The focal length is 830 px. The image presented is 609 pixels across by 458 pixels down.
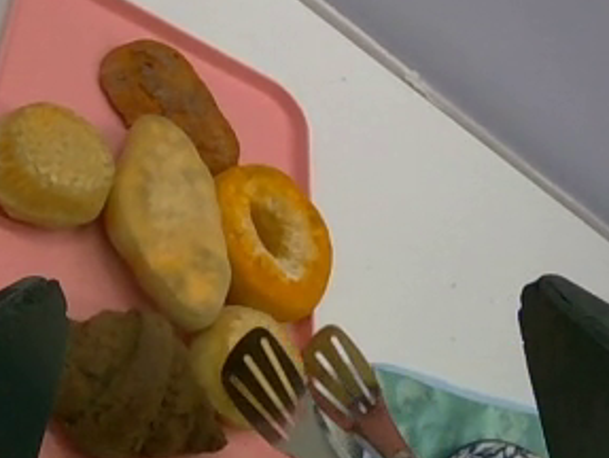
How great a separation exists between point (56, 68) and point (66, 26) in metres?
0.036

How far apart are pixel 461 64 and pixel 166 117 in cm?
36.2

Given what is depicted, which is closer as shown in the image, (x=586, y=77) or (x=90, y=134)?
(x=90, y=134)

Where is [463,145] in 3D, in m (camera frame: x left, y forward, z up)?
(-0.147, 0.762, 0.078)

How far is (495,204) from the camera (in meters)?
0.751

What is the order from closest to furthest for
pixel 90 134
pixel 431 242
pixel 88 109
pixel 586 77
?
1. pixel 90 134
2. pixel 88 109
3. pixel 431 242
4. pixel 586 77

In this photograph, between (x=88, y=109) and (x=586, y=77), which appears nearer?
(x=88, y=109)

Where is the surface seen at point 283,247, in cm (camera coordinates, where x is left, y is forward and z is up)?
(1.2, 48.9, -1.0)

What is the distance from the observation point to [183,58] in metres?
0.510

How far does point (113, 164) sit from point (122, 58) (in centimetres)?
9.5

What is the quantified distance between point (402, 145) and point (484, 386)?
209 mm

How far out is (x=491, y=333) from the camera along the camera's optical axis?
2.131ft

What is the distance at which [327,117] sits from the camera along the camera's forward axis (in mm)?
639

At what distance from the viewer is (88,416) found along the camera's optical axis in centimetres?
36.3

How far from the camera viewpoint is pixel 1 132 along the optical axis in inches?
15.67

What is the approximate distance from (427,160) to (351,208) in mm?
131

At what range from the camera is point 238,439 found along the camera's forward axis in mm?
446

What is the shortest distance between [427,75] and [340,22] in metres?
0.106

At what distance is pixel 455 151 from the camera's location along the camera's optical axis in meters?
0.747

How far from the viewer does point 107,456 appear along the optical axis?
0.377 m

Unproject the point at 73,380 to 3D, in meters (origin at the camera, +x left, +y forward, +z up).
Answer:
(0.099, 0.361, -0.065)

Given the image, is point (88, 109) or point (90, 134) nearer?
point (90, 134)

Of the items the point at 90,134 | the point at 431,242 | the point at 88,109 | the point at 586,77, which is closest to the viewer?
the point at 90,134
